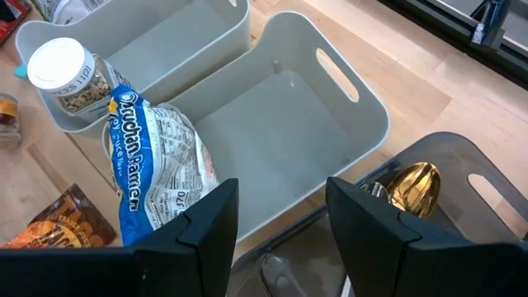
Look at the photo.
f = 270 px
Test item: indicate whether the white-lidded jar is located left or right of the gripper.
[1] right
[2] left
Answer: 2
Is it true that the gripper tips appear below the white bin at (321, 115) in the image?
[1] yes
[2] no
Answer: 1
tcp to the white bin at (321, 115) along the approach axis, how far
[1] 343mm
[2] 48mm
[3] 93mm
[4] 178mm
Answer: 4
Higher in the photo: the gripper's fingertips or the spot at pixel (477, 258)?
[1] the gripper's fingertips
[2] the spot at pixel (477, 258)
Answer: 1
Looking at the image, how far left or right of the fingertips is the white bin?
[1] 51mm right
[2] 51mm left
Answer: 1
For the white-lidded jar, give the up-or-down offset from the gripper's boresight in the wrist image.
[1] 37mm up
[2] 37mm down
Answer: 1
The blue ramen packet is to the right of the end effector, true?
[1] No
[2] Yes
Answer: 1
